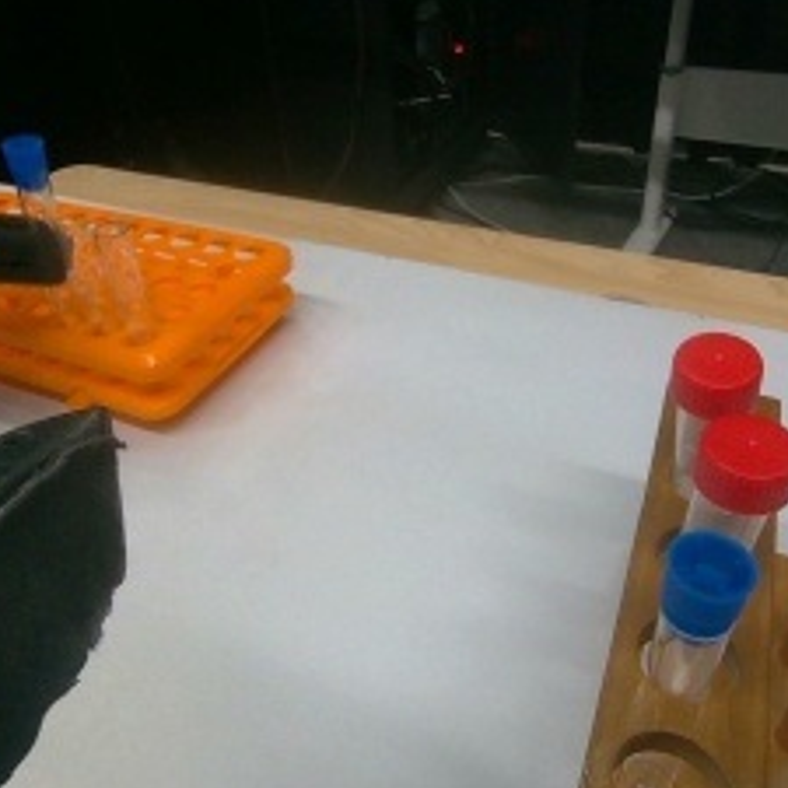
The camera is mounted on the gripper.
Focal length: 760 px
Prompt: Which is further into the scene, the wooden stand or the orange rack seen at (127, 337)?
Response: The orange rack

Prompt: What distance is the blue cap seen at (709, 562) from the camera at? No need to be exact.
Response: 15 centimeters

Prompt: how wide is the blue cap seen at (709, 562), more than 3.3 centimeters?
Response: No

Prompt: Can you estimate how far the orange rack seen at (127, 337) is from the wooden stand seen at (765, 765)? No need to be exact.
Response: 31 centimeters

